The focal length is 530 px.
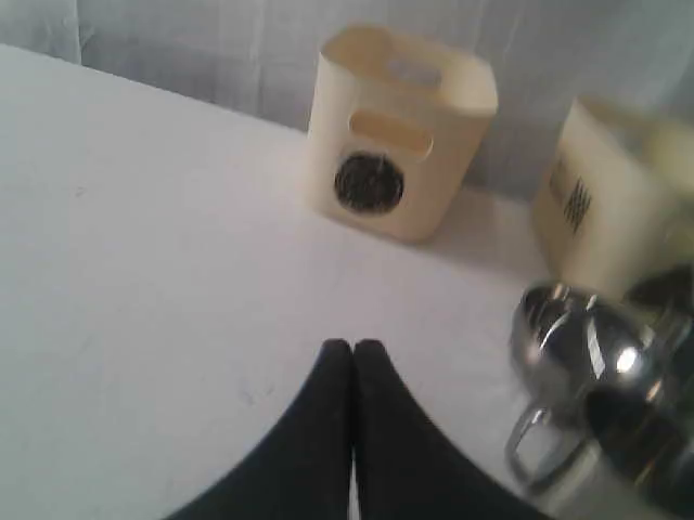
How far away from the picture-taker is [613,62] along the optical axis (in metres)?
0.672

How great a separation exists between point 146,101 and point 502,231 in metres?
0.466

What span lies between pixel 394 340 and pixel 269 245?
0.463ft

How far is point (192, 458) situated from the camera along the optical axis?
27.3 centimetres

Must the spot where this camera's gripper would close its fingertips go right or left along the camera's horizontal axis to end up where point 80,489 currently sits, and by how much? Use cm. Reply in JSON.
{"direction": "left", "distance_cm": 12.1}

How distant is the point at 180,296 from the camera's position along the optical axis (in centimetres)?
37.8

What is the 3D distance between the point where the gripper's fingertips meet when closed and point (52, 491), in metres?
0.196

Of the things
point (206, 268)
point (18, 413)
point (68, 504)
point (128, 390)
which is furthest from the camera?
point (206, 268)

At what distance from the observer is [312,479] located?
67mm

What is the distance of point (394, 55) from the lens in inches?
26.43

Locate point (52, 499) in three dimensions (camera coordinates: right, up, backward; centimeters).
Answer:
(-12.8, -11.6, -23.6)

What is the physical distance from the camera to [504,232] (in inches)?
25.05

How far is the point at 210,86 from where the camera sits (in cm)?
77.1

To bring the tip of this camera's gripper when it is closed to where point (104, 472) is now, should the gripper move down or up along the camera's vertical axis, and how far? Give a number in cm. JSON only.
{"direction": "down", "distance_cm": 7.9}

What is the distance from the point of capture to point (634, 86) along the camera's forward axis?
68.1cm

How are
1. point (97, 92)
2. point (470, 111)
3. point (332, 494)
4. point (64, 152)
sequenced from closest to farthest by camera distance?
1. point (332, 494)
2. point (470, 111)
3. point (64, 152)
4. point (97, 92)

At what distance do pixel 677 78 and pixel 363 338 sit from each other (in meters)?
0.555

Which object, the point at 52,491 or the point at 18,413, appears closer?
the point at 52,491

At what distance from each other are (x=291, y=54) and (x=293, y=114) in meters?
0.082

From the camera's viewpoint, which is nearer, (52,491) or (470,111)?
(52,491)

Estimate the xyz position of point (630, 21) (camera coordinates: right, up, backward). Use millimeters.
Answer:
(343, 258, -648)

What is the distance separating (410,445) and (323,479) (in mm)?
15

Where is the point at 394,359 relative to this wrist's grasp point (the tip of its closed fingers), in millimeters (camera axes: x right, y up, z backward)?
(33, -57, -265)

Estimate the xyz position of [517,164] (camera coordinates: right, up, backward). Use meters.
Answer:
(0.242, 0.101, -0.752)

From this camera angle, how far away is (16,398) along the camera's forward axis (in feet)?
0.896

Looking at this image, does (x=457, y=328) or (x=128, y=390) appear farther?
(x=457, y=328)

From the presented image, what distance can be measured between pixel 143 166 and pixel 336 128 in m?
0.197
